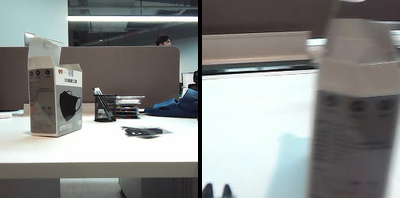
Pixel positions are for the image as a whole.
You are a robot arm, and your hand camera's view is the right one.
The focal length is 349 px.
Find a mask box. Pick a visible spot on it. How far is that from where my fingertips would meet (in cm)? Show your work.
Where the fingertips would meet: at (216, 197), depth ≈ 9.5 cm
Mask box: at (357, 125), depth ≈ 30.8 cm
Forward = object depth − fingertip depth = 30.8 − 9.5 = 21.3 cm
Right of the fingertips ≈ 10.3 cm
Down from the fingertips ≈ 2.3 cm
Distance = √(forward² + right² + down²) = √(21.3² + 10.3² + 2.3²) = 23.8 cm
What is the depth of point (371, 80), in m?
0.290
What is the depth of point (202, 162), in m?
0.462
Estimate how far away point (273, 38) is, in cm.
80.0
